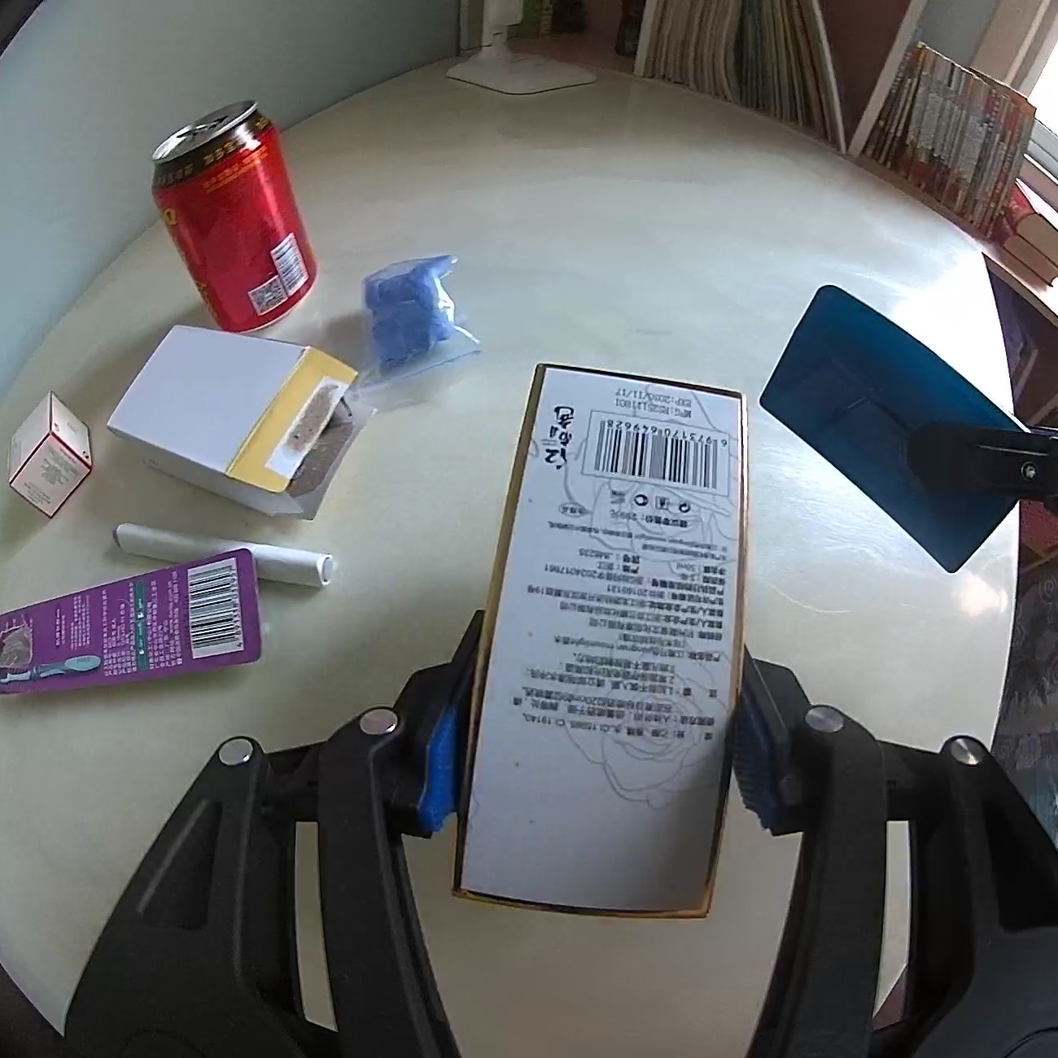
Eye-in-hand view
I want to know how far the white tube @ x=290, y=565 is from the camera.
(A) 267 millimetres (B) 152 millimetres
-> (B)
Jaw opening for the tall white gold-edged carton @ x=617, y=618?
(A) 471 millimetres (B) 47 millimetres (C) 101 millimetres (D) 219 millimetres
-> (B)
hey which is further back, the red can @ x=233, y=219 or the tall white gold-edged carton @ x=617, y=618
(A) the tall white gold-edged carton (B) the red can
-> (B)
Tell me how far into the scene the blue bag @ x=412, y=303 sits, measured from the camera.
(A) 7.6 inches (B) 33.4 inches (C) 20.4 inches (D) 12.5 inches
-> (A)
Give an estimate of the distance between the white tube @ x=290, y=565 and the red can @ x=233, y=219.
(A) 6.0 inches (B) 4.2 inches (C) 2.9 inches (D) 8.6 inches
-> (A)
